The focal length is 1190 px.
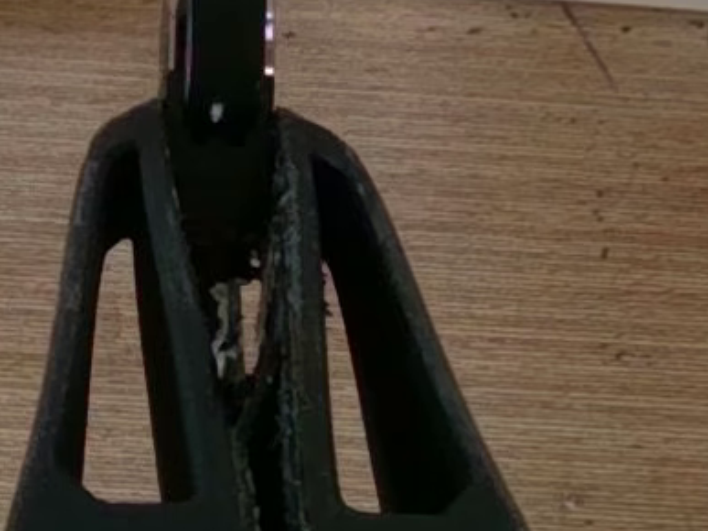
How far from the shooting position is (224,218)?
123 millimetres

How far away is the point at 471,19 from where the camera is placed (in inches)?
7.22

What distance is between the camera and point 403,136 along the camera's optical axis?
177 millimetres

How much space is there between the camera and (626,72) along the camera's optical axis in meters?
0.186

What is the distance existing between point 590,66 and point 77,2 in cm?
7.7

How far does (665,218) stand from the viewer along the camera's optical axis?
182 mm

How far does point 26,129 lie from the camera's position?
166 millimetres

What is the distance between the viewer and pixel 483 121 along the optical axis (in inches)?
7.09

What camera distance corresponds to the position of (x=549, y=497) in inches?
6.68

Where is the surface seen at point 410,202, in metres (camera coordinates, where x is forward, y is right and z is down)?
(0.175, 0.007, -0.009)

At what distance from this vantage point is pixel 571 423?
0.173 m

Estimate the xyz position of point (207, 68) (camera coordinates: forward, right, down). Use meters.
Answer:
(0.122, -0.015, -0.020)

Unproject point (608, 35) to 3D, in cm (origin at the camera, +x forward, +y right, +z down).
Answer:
(18.7, 3.7, -3.5)
